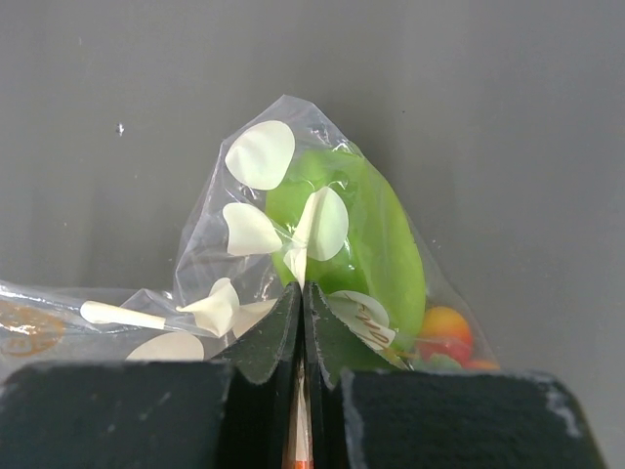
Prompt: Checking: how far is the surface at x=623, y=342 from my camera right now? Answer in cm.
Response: 16.2 centimetres

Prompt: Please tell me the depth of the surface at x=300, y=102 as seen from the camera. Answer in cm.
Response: 18.7 centimetres

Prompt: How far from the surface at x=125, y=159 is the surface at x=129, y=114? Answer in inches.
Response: 1.0 inches

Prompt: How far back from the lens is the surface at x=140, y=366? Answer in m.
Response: 0.034 metres

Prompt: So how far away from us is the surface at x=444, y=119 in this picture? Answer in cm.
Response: 17.5 centimetres

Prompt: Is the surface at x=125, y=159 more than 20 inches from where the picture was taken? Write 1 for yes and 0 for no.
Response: 0

